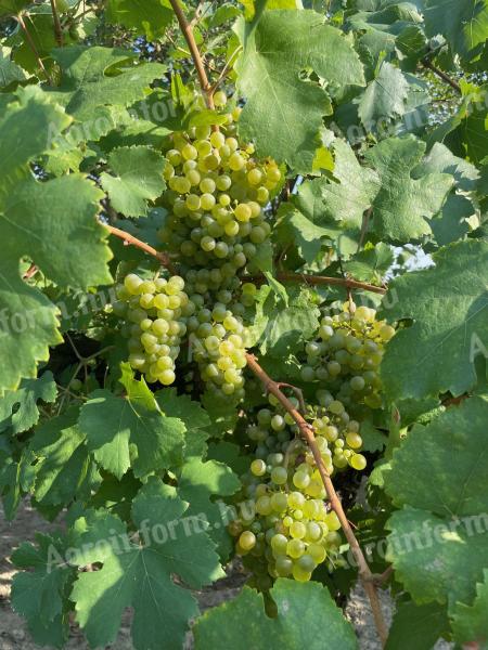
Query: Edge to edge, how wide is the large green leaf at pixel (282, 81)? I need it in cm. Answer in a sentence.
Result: The real-world width of the large green leaf at pixel (282, 81) is close to 13.6 centimeters.
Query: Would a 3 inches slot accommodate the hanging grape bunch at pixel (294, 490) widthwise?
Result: No.
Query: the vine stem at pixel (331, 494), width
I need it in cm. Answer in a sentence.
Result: To grasp the vine stem at pixel (331, 494), the gripper must open about 0.8 centimeters.
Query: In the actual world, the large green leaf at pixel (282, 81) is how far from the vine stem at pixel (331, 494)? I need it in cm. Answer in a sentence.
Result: The large green leaf at pixel (282, 81) and the vine stem at pixel (331, 494) are 37.7 centimeters apart.
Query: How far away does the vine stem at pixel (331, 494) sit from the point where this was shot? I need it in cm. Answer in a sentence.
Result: In this image, the depth of the vine stem at pixel (331, 494) is roughly 95.8 centimeters.
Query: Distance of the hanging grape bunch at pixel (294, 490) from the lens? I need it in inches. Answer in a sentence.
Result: The distance between the lens and the hanging grape bunch at pixel (294, 490) is 39.8 inches.
